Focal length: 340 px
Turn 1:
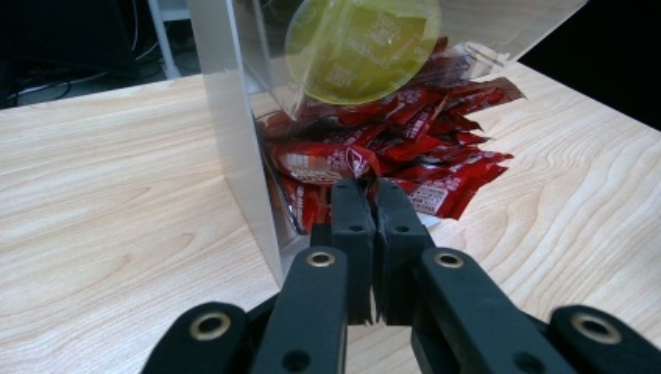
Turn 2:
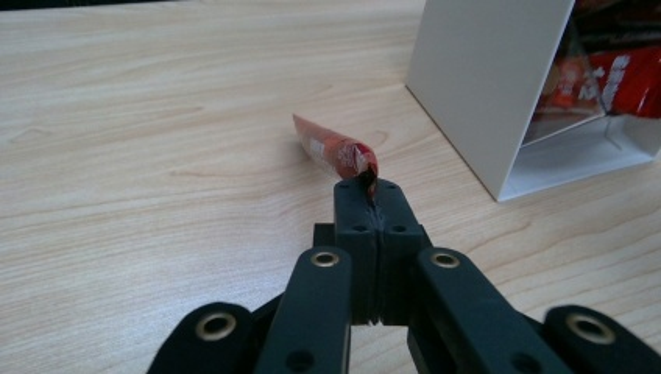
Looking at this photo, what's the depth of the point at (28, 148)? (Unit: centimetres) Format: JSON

{"estimate_cm": 20.4}

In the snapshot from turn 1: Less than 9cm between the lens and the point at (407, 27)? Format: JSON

{"estimate": false}

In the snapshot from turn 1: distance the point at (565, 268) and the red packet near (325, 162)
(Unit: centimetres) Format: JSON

{"estimate_cm": 22.4}

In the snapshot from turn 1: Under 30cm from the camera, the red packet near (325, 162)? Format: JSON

{"estimate": true}

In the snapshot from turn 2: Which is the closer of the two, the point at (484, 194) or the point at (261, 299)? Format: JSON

{"estimate": "point at (261, 299)"}

